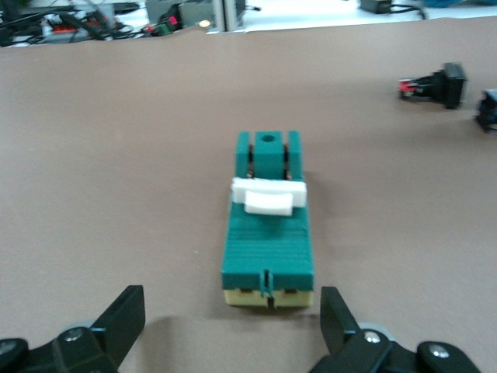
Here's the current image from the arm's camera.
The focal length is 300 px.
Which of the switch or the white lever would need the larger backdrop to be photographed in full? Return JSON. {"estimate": "the switch"}
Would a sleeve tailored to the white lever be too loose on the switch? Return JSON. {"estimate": "no"}
